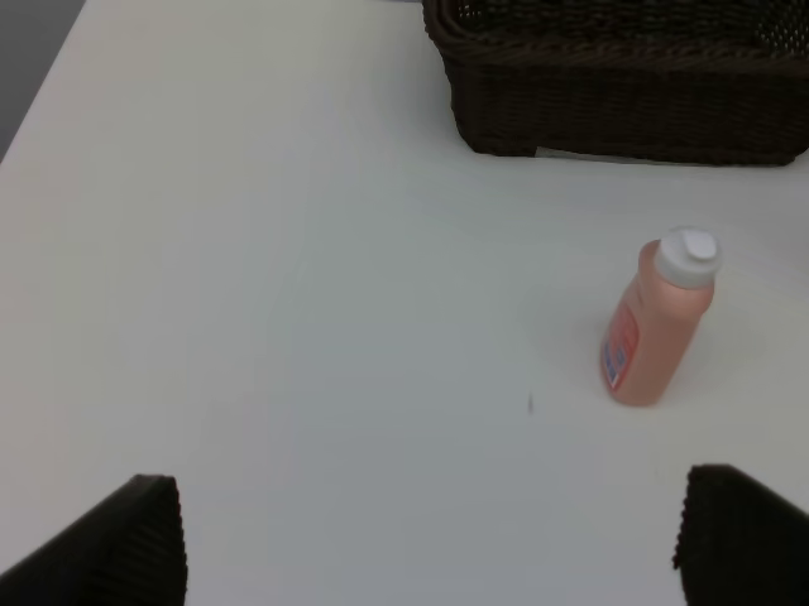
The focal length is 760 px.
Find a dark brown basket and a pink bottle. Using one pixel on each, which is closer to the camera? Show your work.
Dark brown basket: pixel (670, 81), depth ≈ 45.7 cm
Pink bottle: pixel (664, 303), depth ≈ 34.2 cm
Comparison: 34.2 < 45.7
Closer: pink bottle
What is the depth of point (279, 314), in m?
0.447
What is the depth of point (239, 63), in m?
0.591
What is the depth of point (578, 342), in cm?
43.8
